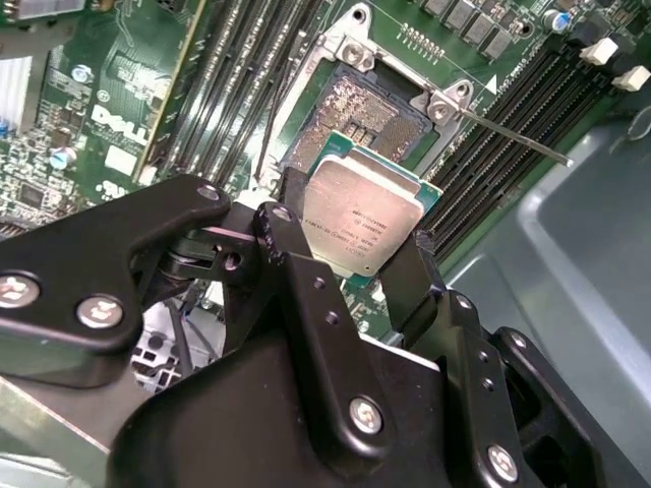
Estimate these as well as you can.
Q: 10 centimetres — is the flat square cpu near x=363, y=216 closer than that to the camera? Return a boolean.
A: False
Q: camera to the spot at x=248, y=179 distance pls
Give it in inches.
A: Depth: 8.1 inches.
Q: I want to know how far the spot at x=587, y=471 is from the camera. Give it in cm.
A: Looks like 8.3 centimetres.
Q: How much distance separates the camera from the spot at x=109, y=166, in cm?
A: Its depth is about 20.3 centimetres.
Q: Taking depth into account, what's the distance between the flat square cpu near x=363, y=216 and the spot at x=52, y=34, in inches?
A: Around 4.9 inches.
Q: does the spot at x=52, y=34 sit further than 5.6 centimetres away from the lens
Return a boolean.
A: True
